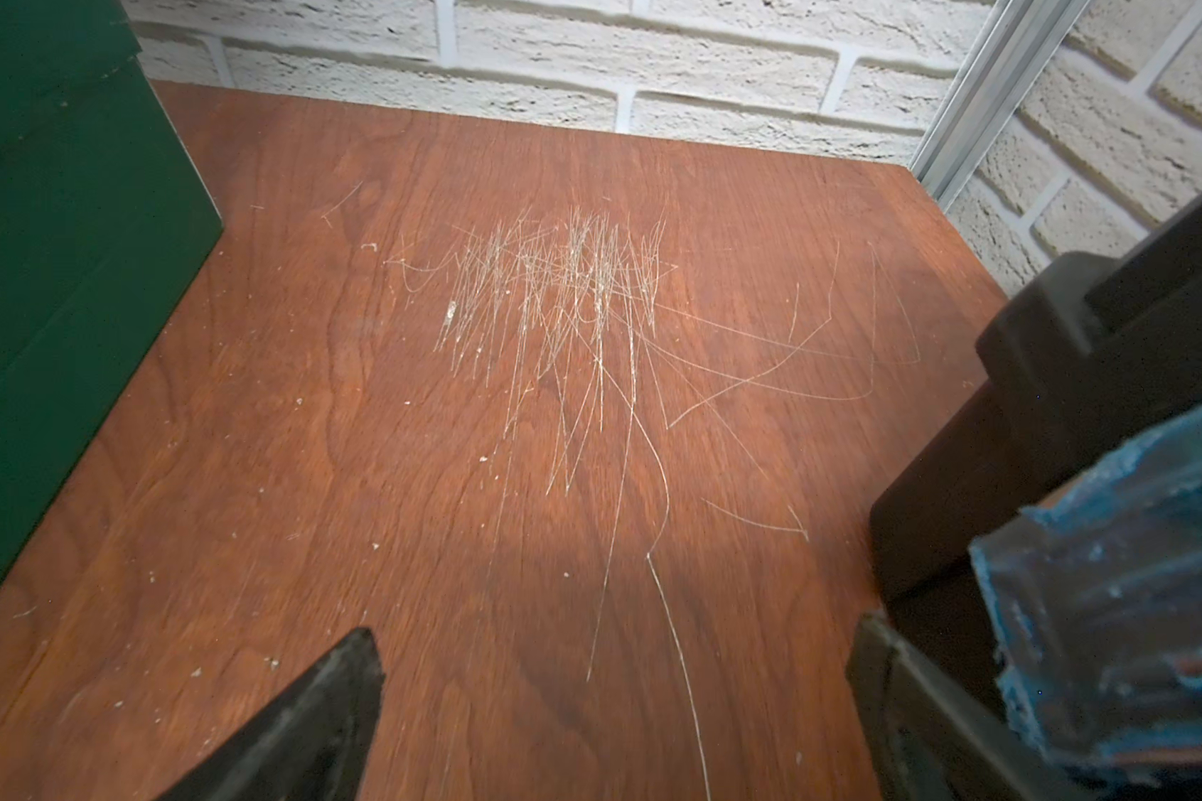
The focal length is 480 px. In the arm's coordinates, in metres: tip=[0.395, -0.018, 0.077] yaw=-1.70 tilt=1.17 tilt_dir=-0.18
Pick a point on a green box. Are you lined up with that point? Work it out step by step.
Green box: pixel (58, 257)
Where the gripper would land, going straight down: (600, 710)
Offset right in the picture ≈ -0.194 m
Offset up in the picture ≈ 0.109 m
Picture right, in the arm's axes = (cos(yaw), sin(yaw)) = (cos(-1.70), sin(-1.70)) = (-0.129, -0.992)
Picture up, in the arm's axes = (-sin(yaw), cos(yaw)) = (0.992, -0.129)
Move = offset right * picture right + offset up * picture up = -0.194 * (-0.129, -0.992) + 0.109 * (0.992, -0.129) = (0.133, 0.178) m
Goal = tip + move = (0.395, -0.018) + (0.133, 0.178) = (0.528, 0.160) m
Length of the move = sqrt(0.133^2 + 0.178^2) = 0.222 m
Lined up (within 0.02 m)? 0.222 >= 0.02, so no
